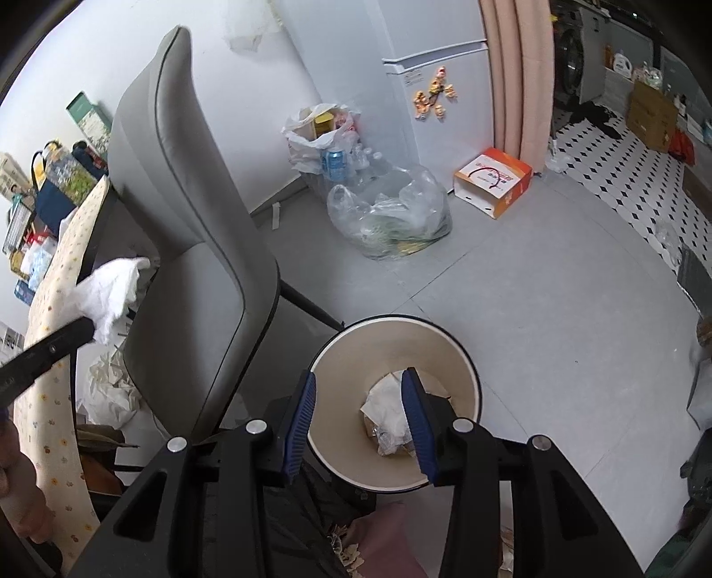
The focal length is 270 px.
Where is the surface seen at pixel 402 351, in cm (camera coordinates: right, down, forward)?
(8.3, 8.3, 47.5)

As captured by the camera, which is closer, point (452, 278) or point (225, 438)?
point (225, 438)

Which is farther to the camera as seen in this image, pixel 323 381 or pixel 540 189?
pixel 540 189

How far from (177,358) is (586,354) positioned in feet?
3.37

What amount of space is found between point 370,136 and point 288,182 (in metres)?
0.50

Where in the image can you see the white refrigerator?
[441, 67]

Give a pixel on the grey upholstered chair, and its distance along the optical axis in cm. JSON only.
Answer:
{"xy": [192, 249], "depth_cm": 58.2}

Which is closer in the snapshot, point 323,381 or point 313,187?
point 323,381

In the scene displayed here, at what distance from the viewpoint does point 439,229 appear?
80.9 centimetres

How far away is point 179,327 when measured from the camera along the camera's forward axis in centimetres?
47.2

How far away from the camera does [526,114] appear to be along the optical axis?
0.65 meters

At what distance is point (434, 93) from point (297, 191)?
32.70 inches

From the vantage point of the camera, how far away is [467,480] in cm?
5.4

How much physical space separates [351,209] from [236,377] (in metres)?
0.58

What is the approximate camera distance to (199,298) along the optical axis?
48.8cm

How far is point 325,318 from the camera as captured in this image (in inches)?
30.21

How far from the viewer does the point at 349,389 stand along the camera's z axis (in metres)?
0.49

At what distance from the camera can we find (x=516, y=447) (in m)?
0.07

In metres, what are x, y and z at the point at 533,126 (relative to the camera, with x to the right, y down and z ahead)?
(0.636, -0.641, 0.667)
